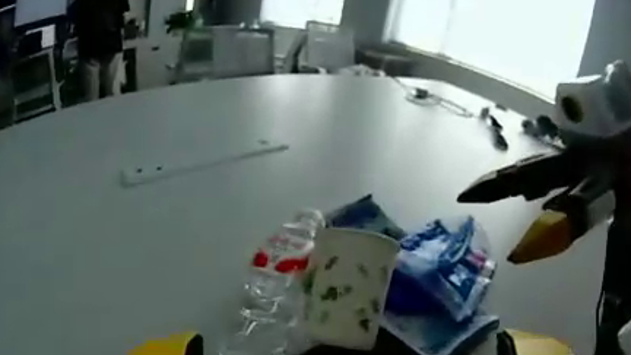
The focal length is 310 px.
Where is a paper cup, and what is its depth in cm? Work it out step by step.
Position in the image: (352, 262)
Edges: (333, 343), (360, 231)
Span in the image = √((360 - 333)² + (343 - 231)²) = 115 px
Real span ≈ 8.0 cm
Depth = focal length · real span / span in the image = 310 · 8.0 / 115 = 21.6 cm
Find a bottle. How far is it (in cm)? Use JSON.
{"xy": [256, 349], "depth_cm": 22.0}
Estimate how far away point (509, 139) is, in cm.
92.9
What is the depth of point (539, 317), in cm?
28.9
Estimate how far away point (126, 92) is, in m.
2.186
